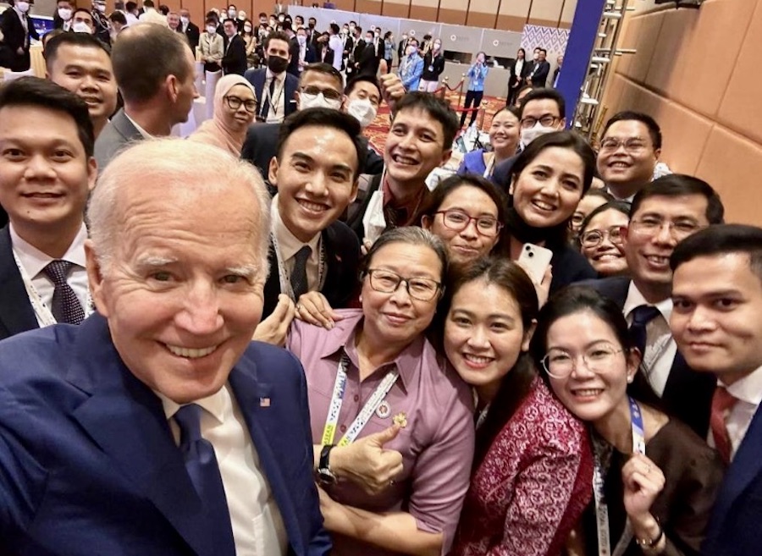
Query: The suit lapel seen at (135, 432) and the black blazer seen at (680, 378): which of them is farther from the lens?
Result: The black blazer.
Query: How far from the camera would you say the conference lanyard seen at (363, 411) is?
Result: 115.6 centimetres.
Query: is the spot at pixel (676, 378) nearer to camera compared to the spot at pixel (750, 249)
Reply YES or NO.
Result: NO.
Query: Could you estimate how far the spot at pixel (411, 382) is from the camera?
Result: 116.6 centimetres.
